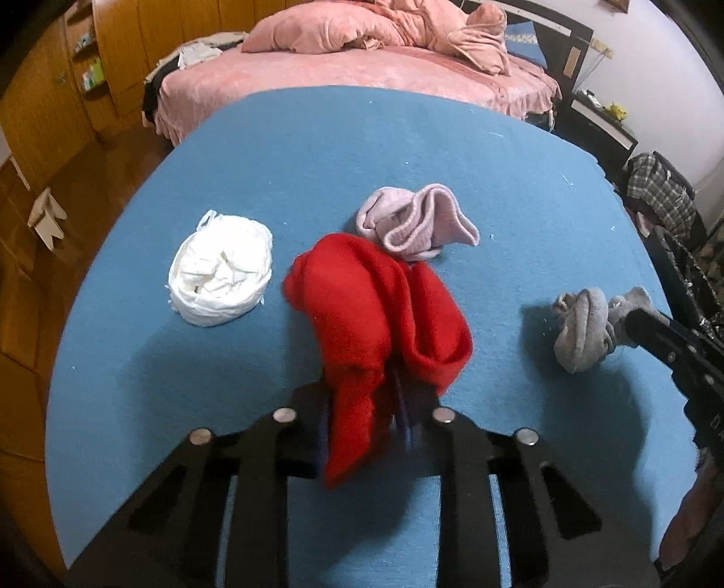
The red cloth located at x=380, y=317 nearer to the lens than the spot at pixel x=343, y=147?
=> yes
How far is the white crumpled bag located at x=222, y=274 away from the pink sock located at x=414, y=222? A rough figure will do.
=> 3 inches
the camera and the grey sock located at x=584, y=324 more than 1.8 inches apart?
=> yes
How far off is the spot at pixel x=392, y=328 from whoever took this picture? A rough figure will do.
=> 4 inches
Which has the larger distance to the camera, the white crumpled bag located at x=222, y=274 or the spot at pixel x=163, y=220?
=> the spot at pixel x=163, y=220
